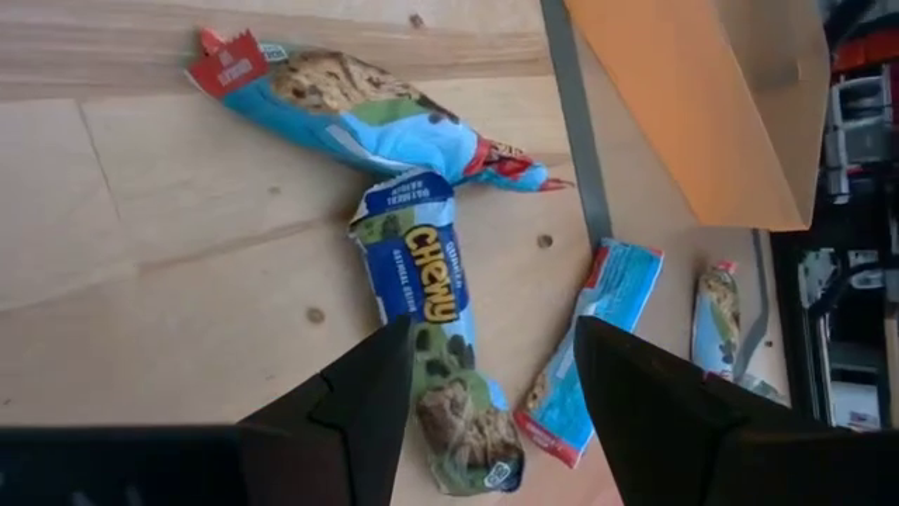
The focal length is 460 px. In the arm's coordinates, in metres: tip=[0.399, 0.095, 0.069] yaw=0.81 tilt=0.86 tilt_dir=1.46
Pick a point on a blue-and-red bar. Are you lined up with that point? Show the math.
Blue-and-red bar: at (368, 120)
Where the gripper would land if lowered straight down: (348, 324)
Error right in the picture: about -0.012 m (measured in the arm's xy plane; from this camera angle, the point appears right of the landing spot)
Error up in the picture: about 0.063 m
Picture right, in the arm's axes = (cos(yaw), sin(yaw)) = (cos(0.81), sin(0.81)) = (0.689, 0.724)
Picture up, in the arm's axes = (-sin(yaw), cos(yaw)) = (-0.724, 0.689)
Move = error right * picture right + error up * picture up = -0.012 * (0.689, 0.724) + 0.063 * (-0.724, 0.689) = (-0.054, 0.035) m
Target = tip + move = (0.399, 0.095) + (-0.054, 0.035) = (0.345, 0.130) m
Length of the move = sqrt((-0.054)^2 + 0.035^2) = 0.064 m
Lined up (within 0.02 m)? 0.064 >= 0.02, so no
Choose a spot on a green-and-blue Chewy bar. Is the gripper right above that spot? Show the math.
Green-and-blue Chewy bar: at (427, 304)
Where the gripper would land if lowered straight down: (348, 324)
Error right in the picture: about 0.016 m
Error up in the picture: about 0.007 m
Picture right, in the arm's axes = (cos(yaw), sin(yaw)) = (cos(0.81), sin(0.81)) = (0.689, 0.724)
Picture up, in the arm's axes = (-sin(yaw), cos(yaw)) = (-0.724, 0.689)
Move = error right * picture right + error up * picture up = 0.016 * (0.689, 0.724) + 0.007 * (-0.724, 0.689) = (0.006, 0.016) m
Target = tip + move = (0.399, 0.095) + (0.006, 0.016) = (0.405, 0.111) m
Length of the move = sqrt(0.006^2 + 0.016^2) = 0.017 m
Lined up (within 0.02 m)? 0.017 < 0.02, so yes
